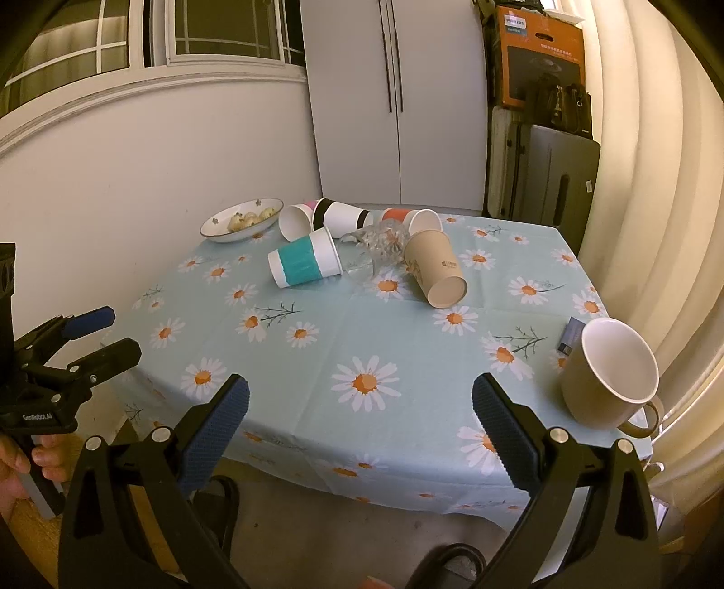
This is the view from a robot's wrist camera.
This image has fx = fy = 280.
Would you say point (343, 117) is behind point (521, 98), depth-wise, from the camera's view? Answer yes or no. -> Yes.
What's the range from the camera to point (326, 159)? -> 1550 millimetres.
How far is point (192, 131) from where the picture was taken? -> 694 millimetres.
